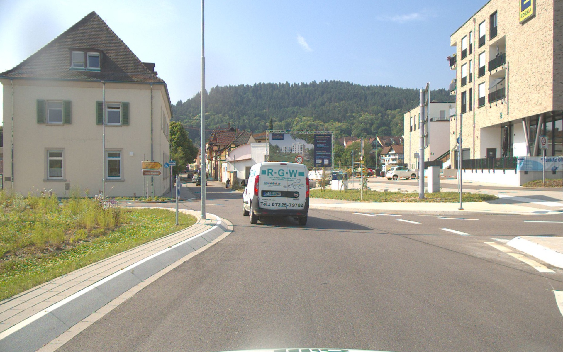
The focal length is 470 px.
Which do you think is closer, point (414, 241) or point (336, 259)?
point (336, 259)

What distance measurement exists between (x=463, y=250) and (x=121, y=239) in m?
7.56

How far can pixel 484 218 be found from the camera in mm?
17205

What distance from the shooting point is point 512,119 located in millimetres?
43128

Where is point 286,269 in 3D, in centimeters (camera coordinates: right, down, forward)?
(1, 147, 761)

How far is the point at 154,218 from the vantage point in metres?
16.6

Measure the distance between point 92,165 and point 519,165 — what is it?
32.0 meters

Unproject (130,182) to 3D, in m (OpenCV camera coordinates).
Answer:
(-12.17, 0.68, 37.11)

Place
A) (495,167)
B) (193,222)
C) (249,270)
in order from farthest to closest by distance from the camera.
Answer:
(495,167) → (193,222) → (249,270)

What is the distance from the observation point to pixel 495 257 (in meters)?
9.46

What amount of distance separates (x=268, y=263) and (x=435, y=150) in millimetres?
67384

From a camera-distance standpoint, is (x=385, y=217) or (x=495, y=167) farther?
(x=495, y=167)

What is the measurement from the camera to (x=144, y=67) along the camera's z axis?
3804cm

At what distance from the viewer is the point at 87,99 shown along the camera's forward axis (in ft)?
119

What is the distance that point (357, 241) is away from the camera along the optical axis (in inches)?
447

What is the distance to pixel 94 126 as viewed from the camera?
3651 centimetres

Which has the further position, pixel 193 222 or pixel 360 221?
pixel 360 221

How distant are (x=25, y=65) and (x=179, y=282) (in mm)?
36072

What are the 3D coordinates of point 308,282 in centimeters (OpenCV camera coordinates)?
(32, 150, 687)

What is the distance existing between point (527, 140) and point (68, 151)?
37743 mm

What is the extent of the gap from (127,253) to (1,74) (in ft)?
111

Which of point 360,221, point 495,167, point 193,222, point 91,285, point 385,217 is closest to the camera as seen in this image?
point 91,285

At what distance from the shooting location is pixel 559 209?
1933cm
